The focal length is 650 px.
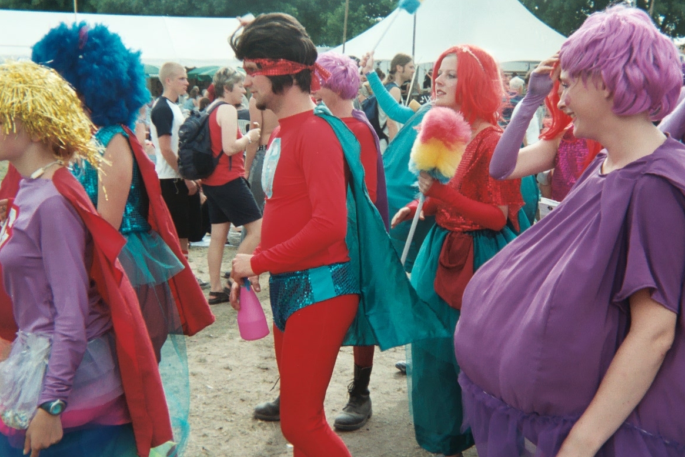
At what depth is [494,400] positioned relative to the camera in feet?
4.96

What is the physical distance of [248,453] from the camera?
3447 mm

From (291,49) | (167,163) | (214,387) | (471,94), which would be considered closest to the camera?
(291,49)

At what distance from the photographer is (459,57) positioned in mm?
2985

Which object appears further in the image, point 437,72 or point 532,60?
point 532,60

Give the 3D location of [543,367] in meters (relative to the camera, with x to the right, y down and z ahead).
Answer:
(0.43, 0.30, 1.36)

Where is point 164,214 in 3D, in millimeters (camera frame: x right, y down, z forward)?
(-776, -62, 2868)

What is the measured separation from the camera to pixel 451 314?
9.76 feet

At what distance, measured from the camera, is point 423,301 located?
2.51m

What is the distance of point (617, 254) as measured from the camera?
134cm

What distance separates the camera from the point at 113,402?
6.62ft

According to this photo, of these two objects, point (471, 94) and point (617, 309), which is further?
point (471, 94)

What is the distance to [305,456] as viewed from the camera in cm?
239

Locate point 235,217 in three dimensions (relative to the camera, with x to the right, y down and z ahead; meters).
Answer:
(-0.95, -0.10, 5.81)

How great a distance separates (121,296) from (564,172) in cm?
338

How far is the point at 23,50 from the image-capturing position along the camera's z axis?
18.5 meters

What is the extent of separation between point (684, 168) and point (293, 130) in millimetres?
1346

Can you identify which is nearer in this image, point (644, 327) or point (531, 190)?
point (644, 327)

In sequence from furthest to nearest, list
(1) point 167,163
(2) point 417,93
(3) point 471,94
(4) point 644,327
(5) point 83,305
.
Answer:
(2) point 417,93 > (1) point 167,163 > (3) point 471,94 > (5) point 83,305 > (4) point 644,327

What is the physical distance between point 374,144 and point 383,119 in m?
4.43

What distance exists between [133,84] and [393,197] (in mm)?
1908

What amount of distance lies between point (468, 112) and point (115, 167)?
1.55 meters

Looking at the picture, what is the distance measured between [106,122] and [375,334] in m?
1.41
